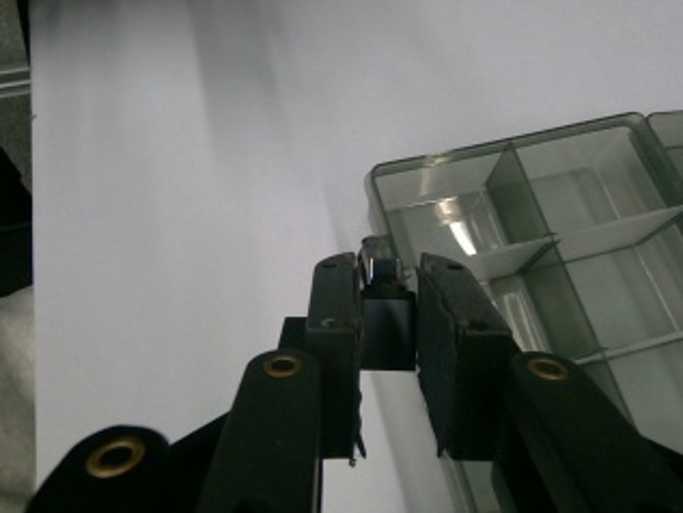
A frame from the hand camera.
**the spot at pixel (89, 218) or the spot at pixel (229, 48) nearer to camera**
spot at pixel (89, 218)

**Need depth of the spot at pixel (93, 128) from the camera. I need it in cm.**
25.4

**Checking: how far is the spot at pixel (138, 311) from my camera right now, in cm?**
21.8

